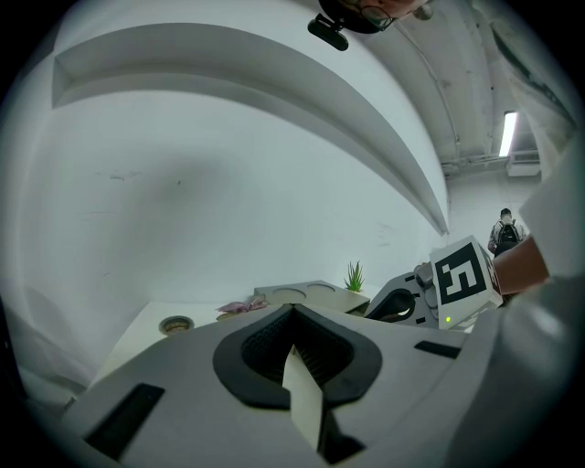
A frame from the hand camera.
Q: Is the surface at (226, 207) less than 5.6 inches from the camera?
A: No.
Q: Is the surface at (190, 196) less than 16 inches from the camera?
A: Yes.
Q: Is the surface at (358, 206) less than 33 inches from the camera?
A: Yes.
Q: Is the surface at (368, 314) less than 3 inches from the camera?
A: No.
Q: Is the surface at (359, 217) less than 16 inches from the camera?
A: No.
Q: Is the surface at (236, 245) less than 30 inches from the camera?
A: Yes.
